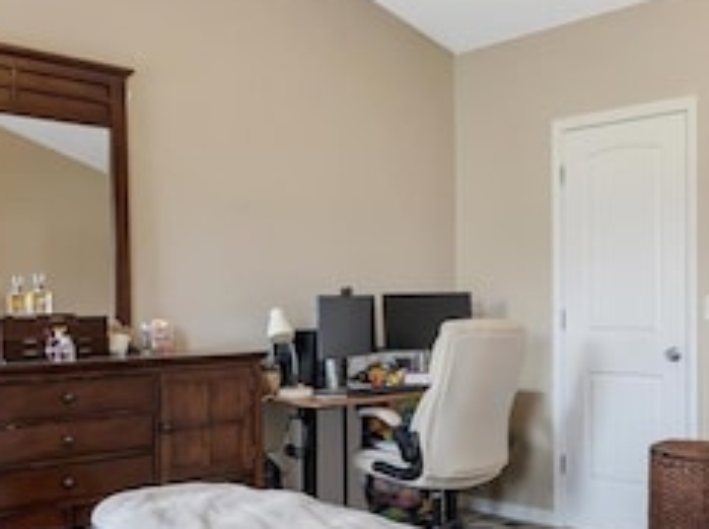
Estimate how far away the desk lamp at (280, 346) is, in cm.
446.5
